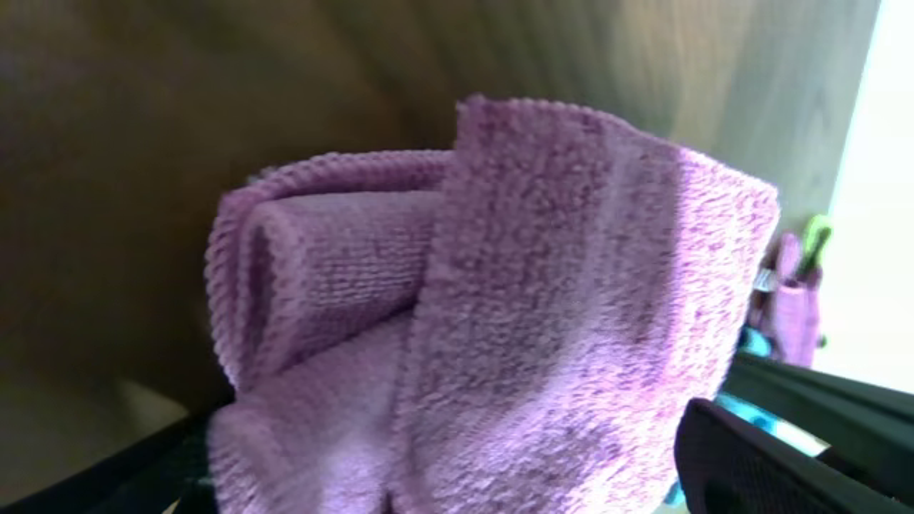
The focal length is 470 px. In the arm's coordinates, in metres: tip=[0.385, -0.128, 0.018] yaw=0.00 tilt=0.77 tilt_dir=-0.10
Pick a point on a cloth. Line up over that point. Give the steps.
Cloth: pixel (477, 297)
Going straight down, the gripper lands at: (455, 422)
Error right in the picture ≈ 0.004 m
Error up in the picture ≈ 0.030 m
Picture right, in the arm's axes = (cos(yaw), sin(yaw)) = (cos(0.00), sin(0.00)) = (1.000, 0.000)
Picture up, in the arm's axes = (-sin(yaw), cos(yaw)) = (0.000, 1.000)
Move = error right × picture right + error up × picture up = 0.004 × (1.000, 0.000) + 0.030 × (0.000, 1.000) = (0.004, 0.030) m
New position = tip + move = (0.385, -0.128) + (0.004, 0.030) = (0.389, -0.098) m
Length of the move = √(0.004² + 0.030²) = 0.030 m
Lined up before the move (within 0.02 m)? 0.030 ≥ 0.02, so no
